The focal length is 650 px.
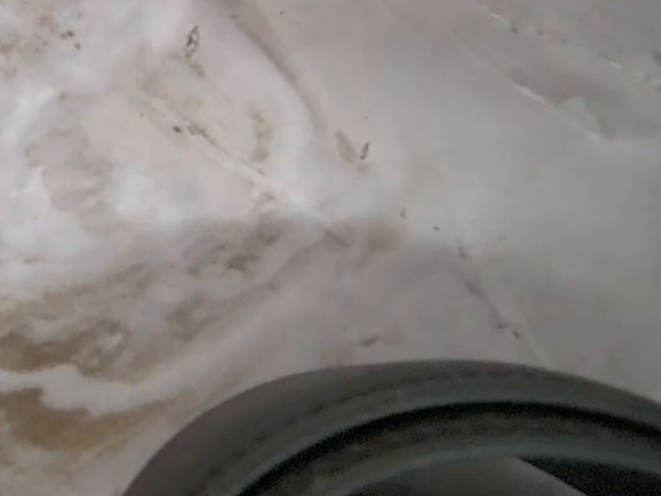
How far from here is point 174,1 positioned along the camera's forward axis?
11.9 cm

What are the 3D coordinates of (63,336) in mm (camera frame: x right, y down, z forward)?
(-42, 13, 97)

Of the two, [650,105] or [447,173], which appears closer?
[447,173]

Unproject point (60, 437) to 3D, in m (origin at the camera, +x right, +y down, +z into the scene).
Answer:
(-0.041, 0.028, 0.093)

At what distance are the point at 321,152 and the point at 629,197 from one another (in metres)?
0.06

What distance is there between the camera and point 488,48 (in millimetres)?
143

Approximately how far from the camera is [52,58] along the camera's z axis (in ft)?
0.35

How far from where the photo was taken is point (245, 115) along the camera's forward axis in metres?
0.12

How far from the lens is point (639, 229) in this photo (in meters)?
0.15

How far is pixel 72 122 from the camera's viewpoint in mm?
106

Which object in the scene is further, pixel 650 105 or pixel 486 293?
pixel 650 105

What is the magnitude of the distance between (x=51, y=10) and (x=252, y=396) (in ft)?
0.24

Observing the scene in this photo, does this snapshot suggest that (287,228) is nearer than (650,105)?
Yes

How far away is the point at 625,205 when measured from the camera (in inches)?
5.76

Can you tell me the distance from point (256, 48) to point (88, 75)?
32 mm

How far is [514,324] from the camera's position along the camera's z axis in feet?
0.43

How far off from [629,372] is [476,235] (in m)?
0.03
